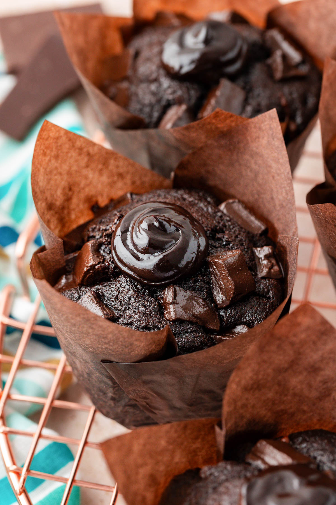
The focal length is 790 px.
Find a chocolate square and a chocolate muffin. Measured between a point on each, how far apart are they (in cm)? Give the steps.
Chocolate square: at (189, 308), depth: about 24.0 cm
Chocolate muffin: at (175, 265), depth: about 24.0 cm
Offset in the image plane: about 1.3 cm
Depth offset = 24.0 - 24.0 = 0.0 cm
Distance = sqrt(offset in the image plane^2 + depth offset^2) = sqrt(1.3^2 + 0.0^2) = 1.3 cm
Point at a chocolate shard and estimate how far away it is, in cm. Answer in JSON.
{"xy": [275, 454], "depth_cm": 21.6}
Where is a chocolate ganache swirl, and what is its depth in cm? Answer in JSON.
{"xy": [158, 243], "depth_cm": 23.9}
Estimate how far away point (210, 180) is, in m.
0.29
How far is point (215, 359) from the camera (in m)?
0.23
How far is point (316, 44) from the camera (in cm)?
33.9
